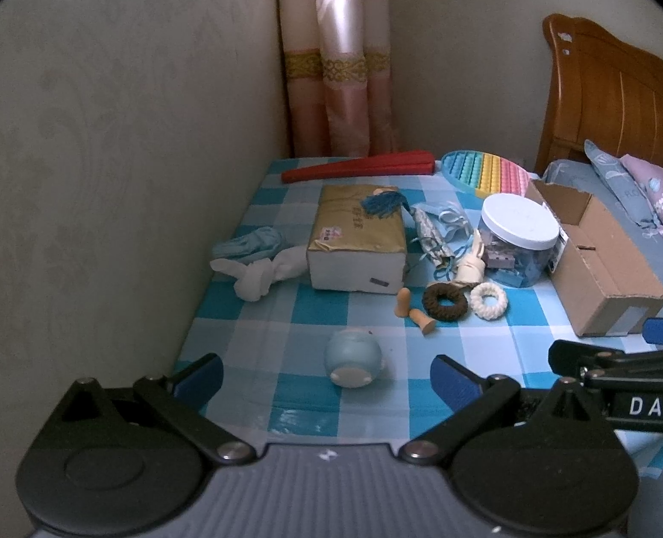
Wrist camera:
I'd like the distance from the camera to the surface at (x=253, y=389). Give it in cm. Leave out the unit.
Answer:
25.5
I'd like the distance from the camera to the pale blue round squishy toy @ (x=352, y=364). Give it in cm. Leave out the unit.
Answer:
23.0
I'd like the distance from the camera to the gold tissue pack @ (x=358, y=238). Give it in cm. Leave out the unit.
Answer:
30.7
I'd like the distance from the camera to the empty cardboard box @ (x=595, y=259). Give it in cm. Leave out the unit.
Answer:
35.2
